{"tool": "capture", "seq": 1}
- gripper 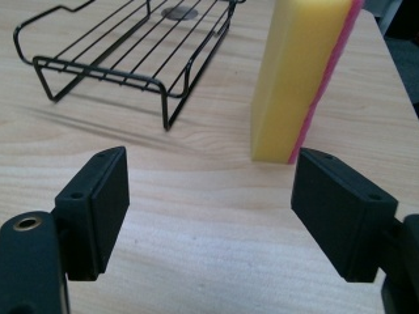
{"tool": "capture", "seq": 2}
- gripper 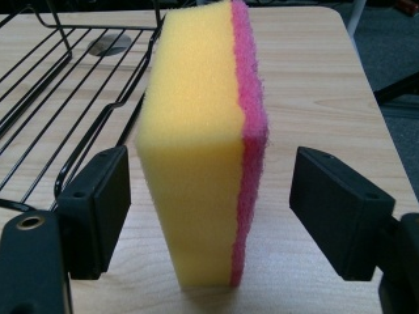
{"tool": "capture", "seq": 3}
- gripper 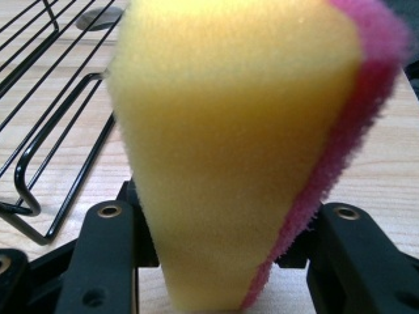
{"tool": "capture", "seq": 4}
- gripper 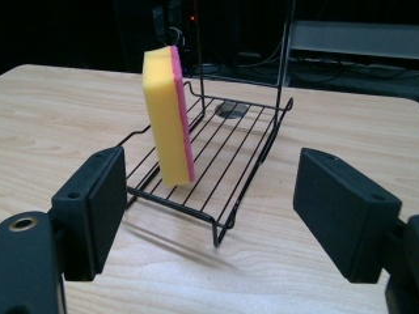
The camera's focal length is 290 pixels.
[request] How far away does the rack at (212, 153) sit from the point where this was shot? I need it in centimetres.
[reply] 36.1 centimetres
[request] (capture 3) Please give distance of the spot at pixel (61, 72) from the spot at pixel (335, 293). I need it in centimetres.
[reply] 23.9 centimetres
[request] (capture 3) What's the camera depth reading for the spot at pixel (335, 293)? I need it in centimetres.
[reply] 6.9 centimetres
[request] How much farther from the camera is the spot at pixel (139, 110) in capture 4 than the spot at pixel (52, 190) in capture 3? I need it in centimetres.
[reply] 29.7 centimetres
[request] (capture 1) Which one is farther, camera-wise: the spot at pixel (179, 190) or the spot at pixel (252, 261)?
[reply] the spot at pixel (179, 190)
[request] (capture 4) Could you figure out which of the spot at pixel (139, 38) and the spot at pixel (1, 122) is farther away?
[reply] the spot at pixel (139, 38)
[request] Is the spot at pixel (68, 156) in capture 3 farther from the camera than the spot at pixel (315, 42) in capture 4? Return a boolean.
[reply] false
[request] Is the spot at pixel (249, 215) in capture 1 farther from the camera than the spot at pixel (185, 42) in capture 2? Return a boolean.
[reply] true
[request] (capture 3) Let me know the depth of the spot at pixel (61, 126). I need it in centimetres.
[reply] 18.5 centimetres
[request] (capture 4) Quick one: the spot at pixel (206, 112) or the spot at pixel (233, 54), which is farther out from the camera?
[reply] the spot at pixel (233, 54)
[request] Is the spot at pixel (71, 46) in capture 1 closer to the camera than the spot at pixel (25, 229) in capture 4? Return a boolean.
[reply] false
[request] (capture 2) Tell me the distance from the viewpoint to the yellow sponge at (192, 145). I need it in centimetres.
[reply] 6.2 centimetres
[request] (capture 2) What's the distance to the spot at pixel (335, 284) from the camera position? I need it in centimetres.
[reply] 14.4 centimetres
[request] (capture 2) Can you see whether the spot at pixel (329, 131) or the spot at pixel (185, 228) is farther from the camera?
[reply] the spot at pixel (329, 131)
